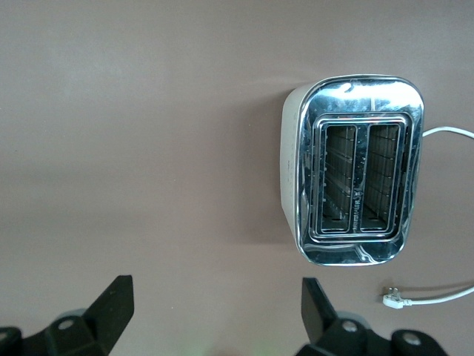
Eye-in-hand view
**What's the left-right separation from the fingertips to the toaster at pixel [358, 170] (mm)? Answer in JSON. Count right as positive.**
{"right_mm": 162}

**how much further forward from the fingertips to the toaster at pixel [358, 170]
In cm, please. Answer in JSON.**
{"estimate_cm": 19.8}

